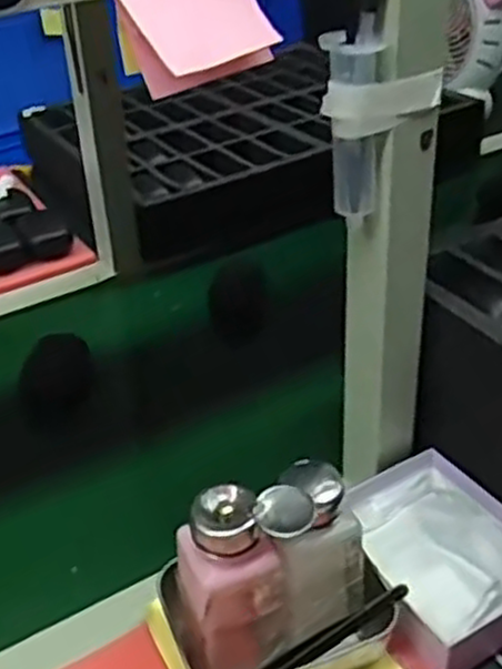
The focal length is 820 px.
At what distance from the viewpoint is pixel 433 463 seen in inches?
25.41

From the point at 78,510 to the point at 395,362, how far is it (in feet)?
1.35

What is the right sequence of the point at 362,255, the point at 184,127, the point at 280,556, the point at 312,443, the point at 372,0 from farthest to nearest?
1. the point at 184,127
2. the point at 312,443
3. the point at 362,255
4. the point at 280,556
5. the point at 372,0

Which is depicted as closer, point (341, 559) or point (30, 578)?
point (341, 559)

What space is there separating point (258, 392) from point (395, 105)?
0.42 m

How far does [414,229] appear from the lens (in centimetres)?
53.0

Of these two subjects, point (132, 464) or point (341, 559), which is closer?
point (341, 559)

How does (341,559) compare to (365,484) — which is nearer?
(341,559)

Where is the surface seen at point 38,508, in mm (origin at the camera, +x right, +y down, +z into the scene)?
(-216, 177, 840)

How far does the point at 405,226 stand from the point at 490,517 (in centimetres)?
22.6

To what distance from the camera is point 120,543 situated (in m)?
0.84

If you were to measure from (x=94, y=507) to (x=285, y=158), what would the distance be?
476 mm

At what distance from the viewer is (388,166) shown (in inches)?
19.30

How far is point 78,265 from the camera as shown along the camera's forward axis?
970 millimetres

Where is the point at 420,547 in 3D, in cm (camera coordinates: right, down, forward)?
(11.6, 14.6, 57.7)

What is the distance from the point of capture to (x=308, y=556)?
0.49 meters

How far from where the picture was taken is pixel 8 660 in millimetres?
580

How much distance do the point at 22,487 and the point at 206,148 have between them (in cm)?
50.1

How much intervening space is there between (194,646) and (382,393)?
0.21 m

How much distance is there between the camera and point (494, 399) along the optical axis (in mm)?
564

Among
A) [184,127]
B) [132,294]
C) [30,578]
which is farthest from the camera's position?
[184,127]

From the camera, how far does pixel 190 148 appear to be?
3.593ft

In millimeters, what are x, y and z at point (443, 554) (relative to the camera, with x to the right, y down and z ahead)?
(130, 148, 569)
